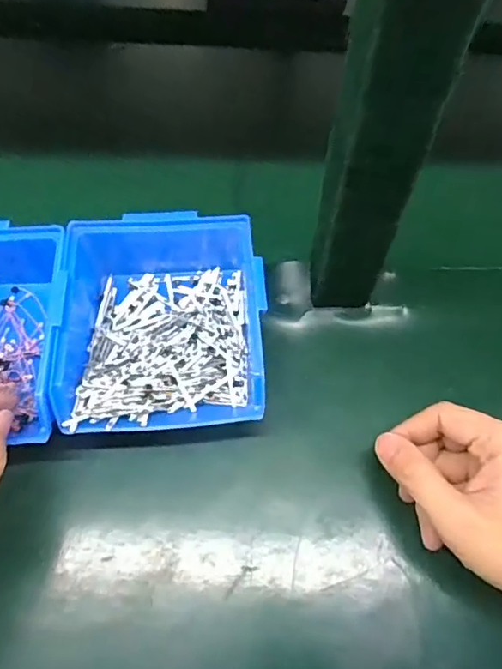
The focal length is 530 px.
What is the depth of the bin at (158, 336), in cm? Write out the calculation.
Opposite edges: (158, 213), (158, 430)
True size ≈ 14.4 cm
Size in the image = 430 − 213 = 217 px
Depth = focal length × true size ÷ size in the image = 530 × 14.4 ÷ 217 = 35.2 cm
